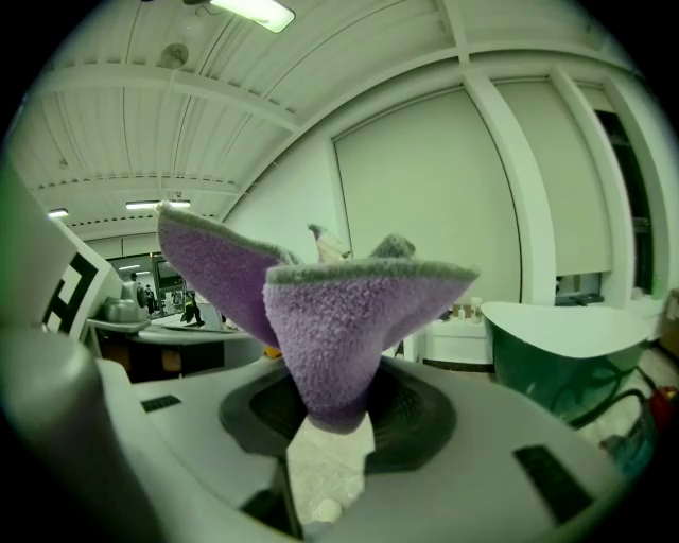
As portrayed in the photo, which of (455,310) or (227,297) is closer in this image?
(227,297)

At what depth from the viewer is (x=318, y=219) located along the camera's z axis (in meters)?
1.669

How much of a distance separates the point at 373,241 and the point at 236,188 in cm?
280.4

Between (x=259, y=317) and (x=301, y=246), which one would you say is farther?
(x=301, y=246)

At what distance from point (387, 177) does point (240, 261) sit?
163.8cm

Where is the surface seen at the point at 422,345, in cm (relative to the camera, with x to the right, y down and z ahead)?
(67.9, 60.5, 119.4)

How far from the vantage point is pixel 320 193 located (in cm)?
161.2

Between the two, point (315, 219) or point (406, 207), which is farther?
point (315, 219)

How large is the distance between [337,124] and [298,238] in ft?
4.578

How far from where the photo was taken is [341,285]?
0.185ft

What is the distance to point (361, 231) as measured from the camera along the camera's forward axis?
1.594 m

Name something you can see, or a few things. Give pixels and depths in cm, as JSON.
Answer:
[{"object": "purple cloth", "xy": [324, 317], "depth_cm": 5.9}]

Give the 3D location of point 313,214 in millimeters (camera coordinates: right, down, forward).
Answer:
(-316, -654, 1711)

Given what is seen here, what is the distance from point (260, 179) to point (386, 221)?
2289 mm

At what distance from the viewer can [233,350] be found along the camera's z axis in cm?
10.9

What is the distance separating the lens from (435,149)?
1.059 m

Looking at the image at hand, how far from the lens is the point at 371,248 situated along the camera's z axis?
5.102 feet

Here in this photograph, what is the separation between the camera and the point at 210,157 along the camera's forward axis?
1.617 metres
